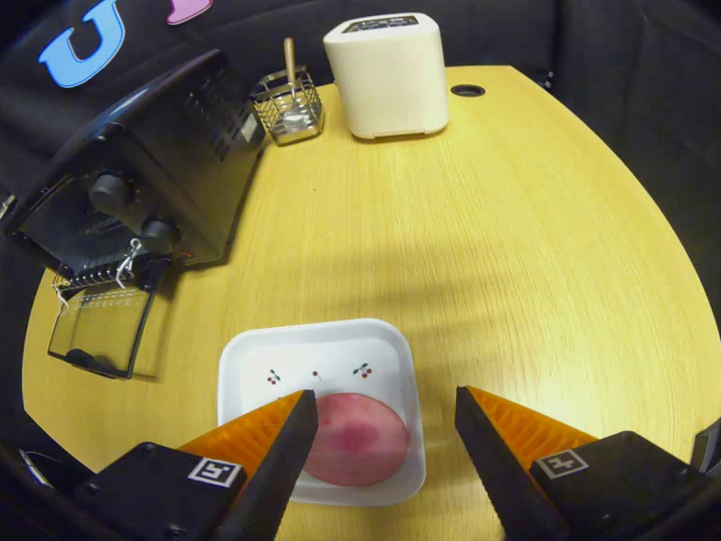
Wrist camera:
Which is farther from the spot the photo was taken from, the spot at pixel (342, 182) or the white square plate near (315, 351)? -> The spot at pixel (342, 182).
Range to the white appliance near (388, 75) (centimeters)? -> 26.3 cm.
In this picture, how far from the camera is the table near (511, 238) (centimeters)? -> 23.7 cm.
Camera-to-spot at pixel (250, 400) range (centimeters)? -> 21.4 cm.
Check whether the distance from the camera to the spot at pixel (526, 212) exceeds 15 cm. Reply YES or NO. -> YES.
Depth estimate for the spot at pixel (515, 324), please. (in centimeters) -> 19.7 cm.
